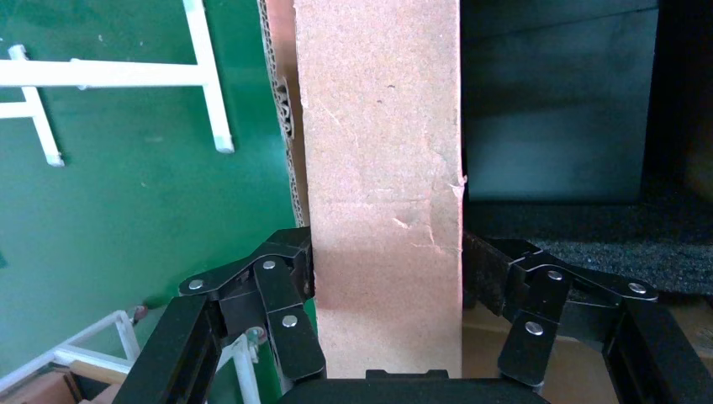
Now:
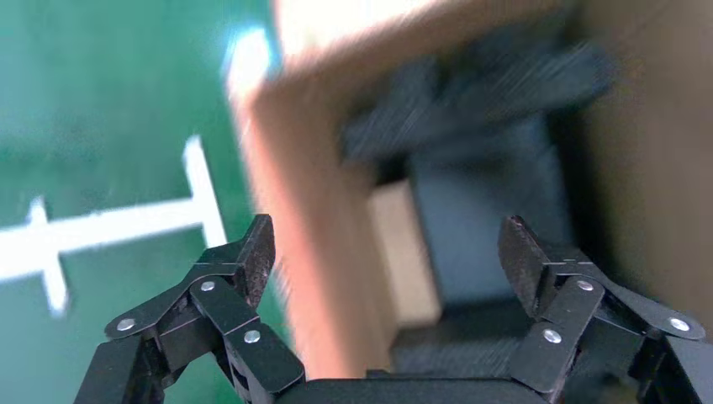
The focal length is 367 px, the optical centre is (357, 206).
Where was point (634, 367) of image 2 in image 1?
on the gripper
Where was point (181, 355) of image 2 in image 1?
on the gripper
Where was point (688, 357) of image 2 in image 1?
on the gripper
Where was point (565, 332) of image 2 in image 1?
on the gripper
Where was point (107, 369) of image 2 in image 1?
on the gripper
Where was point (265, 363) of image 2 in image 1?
on the gripper
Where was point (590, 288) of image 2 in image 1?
on the gripper
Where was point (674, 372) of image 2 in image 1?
on the gripper
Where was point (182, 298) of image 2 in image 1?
on the gripper
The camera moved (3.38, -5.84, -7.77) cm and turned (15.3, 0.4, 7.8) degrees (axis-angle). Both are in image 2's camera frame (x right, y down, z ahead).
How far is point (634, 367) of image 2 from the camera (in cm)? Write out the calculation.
In image 1: it moves with the camera, so can't triangulate
Depth ≈ 9.8 cm
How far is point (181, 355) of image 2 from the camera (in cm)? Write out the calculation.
In image 1: it moves with the camera, so can't triangulate
Depth ≈ 10.2 cm
